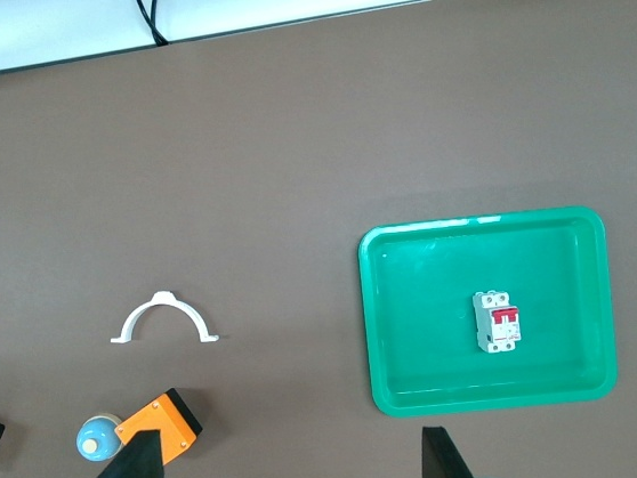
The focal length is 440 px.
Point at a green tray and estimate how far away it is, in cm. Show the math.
Location: (424, 270)
Edge pixels: (365, 324), (610, 300)
Size in the image = sqrt((610 - 365)^2 + (324 - 300)^2) = 246 px
Real size: about 33.2 cm
Depth = focal length * real size / size in the image = 440 * 33.2 / 246 = 59.4 cm
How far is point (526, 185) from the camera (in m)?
0.616
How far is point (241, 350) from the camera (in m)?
0.638
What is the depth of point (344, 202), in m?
0.626
